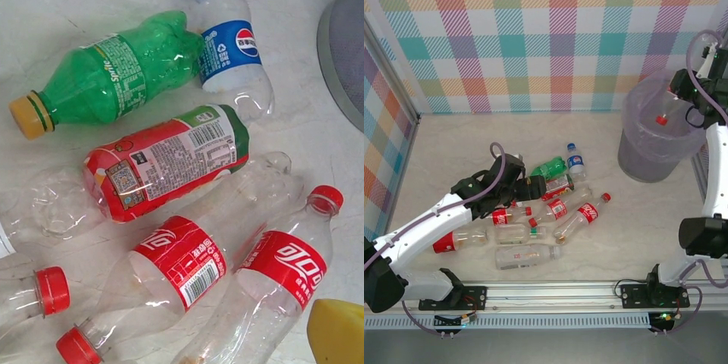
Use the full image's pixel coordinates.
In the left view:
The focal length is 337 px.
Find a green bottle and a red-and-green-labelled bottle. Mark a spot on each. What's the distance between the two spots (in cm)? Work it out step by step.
Green bottle: at (125, 67), depth ≈ 24.0 cm
Red-and-green-labelled bottle: at (168, 160), depth ≈ 23.6 cm
Offset in the image plane ≈ 7.4 cm
Depth offset = 24.0 - 23.6 = 0.4 cm
Distance = sqrt(offset in the image plane^2 + depth offset^2) = sqrt(7.4^2 + 0.4^2) = 7.4 cm
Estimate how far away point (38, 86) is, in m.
0.275
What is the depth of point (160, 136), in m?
0.242
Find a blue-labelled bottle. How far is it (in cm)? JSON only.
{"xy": [228, 46], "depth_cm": 28.8}
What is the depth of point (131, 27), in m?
0.318
